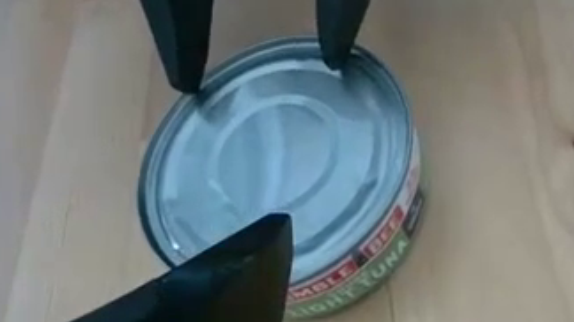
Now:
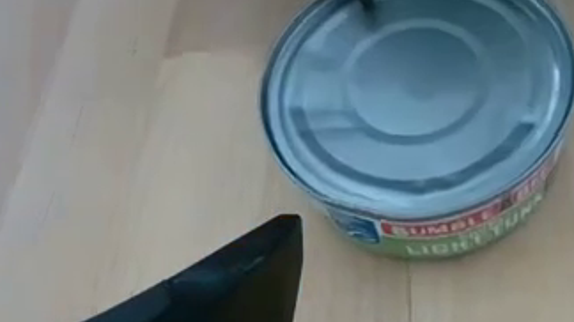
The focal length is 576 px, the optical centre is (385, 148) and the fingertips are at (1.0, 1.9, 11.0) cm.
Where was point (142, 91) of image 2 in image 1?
[124, 174]
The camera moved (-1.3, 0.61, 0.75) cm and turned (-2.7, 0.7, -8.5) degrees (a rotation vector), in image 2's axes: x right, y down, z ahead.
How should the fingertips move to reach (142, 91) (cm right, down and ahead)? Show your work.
Same point in image 1: (124, 174)
Lens distortion: small
With the camera's turn undone = (124, 174) rotated by (2.7, -0.7, 8.5) degrees = (116, 107)
Parallax in x = 116 - 142 = -26 px
Pixels from centre = 116 - 385 = -269 px
Depth = (focal length * move right - pixels from centre * move ahead) / parallax = (576 * (-1.3) - (-269) * 0.75) / (-26) = (-748.8 - (-201.75)) / (-26) = -547.05 / (-26) = 21.0 cm
Right of the camera = (x - centre x) * depth / focal length = (142 - 385) * 21.0 / 576 = -8.9 cm
Down from the camera = (y - centre y) * depth / focal length = (91 - 148) * 21.0 / 576 = -2.1 cm
From the fingertips = (right, down, depth) - fingertips = (-8.9, -2.1, 21.0) - (1.0, 1.9, 11.0) = (-9.9, -4.0, 10.0) cm
Is that point where the fingertips would close? no
